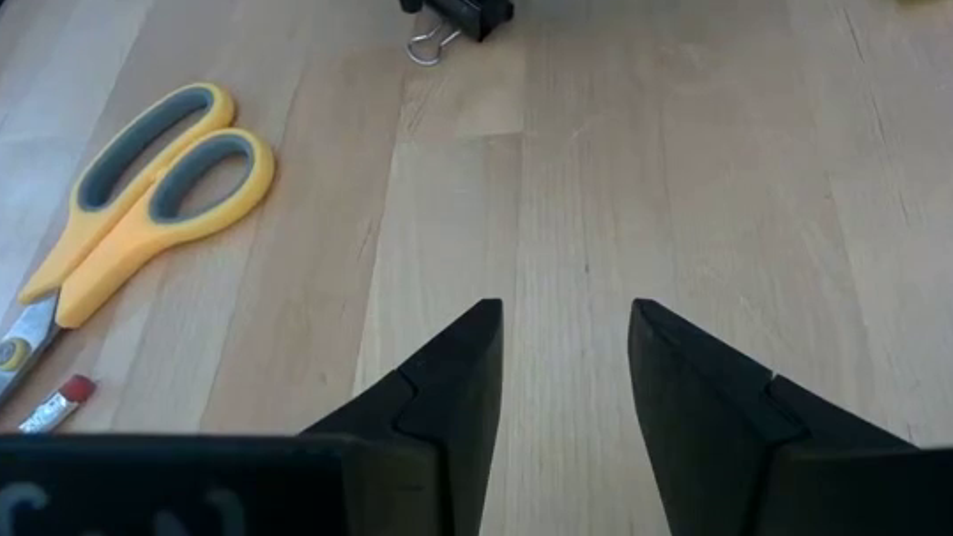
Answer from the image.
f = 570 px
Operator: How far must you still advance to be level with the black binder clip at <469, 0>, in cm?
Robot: 13.6
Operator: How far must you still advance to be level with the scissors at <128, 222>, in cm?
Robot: 9.3
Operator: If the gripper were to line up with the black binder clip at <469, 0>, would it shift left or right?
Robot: left
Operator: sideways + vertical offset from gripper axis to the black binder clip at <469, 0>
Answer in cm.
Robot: left 2.8, up 6.1
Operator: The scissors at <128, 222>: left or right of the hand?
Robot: left
